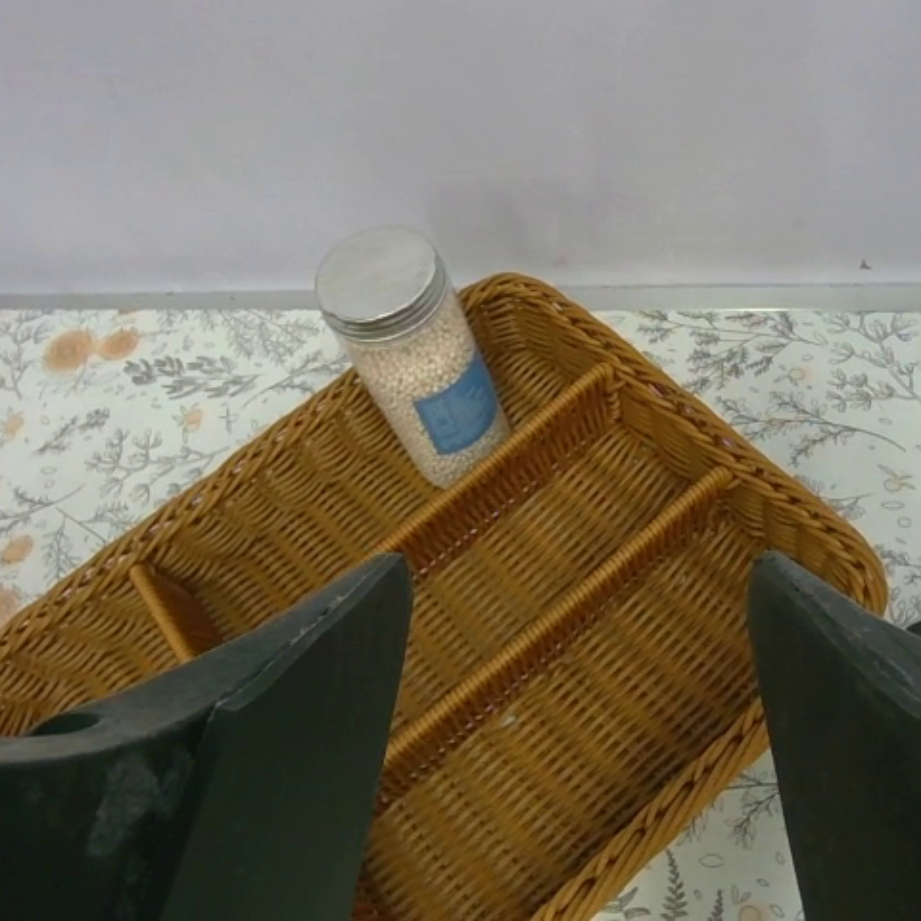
### Is the brown wicker tray at (238, 520) leftward or rightward of the gripper?
Left, judging by the image.

### would 0.15 m of forward travel leave the gripper short of the brown wicker tray at (238, 520)
Yes or no?
Yes

